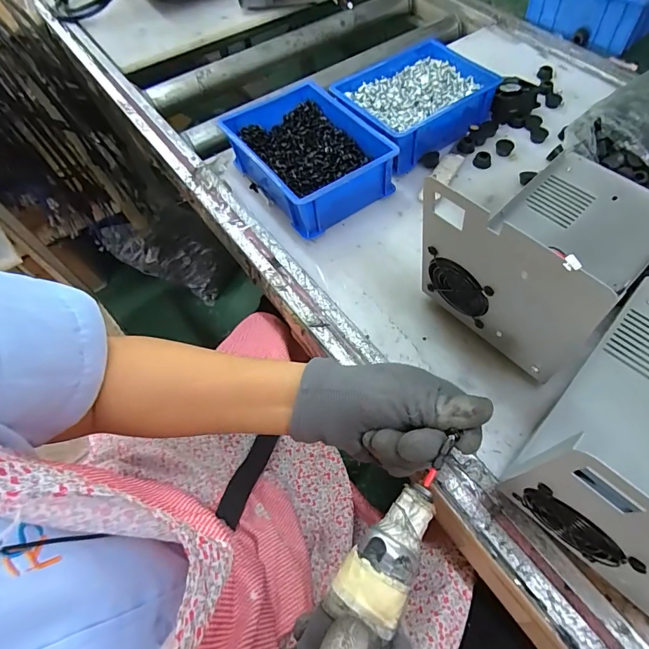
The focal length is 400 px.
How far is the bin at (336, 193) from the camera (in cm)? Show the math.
Endpoints: (281, 94), (351, 215)
Real size ~ 17.9 cm
Apparent size = sqrt((351 - 281)**2 + (215 - 94)**2) = 140 px
Distance = focal length * real size / apparent size = 400 * 17.9 / 140 = 51.1 cm
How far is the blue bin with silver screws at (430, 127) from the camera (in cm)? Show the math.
Endpoints: (330, 92), (501, 78)
Real size ~ 24.0 cm
Apparent size = sqrt((501 - 330)**2 + (92 - 78)**2) = 172 px
Distance = focal length * real size / apparent size = 400 * 24.0 / 172 = 55.8 cm
